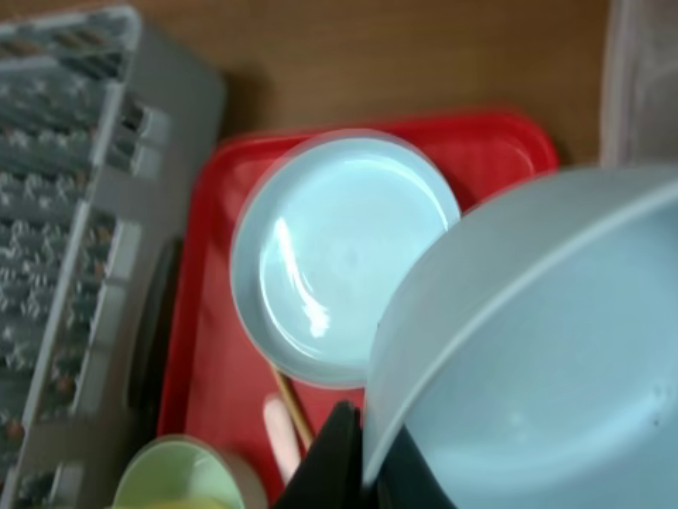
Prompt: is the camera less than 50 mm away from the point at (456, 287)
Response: No.

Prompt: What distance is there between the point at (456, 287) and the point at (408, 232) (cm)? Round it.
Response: Estimated: 25 cm.

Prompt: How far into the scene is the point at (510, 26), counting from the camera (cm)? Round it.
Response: 34 cm, roughly.

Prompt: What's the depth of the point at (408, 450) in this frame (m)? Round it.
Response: Somewhere near 0.07 m.

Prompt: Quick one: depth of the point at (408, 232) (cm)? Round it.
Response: Roughly 33 cm from the viewpoint.

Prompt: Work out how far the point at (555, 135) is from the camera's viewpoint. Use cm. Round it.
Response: I'd estimate 31 cm.

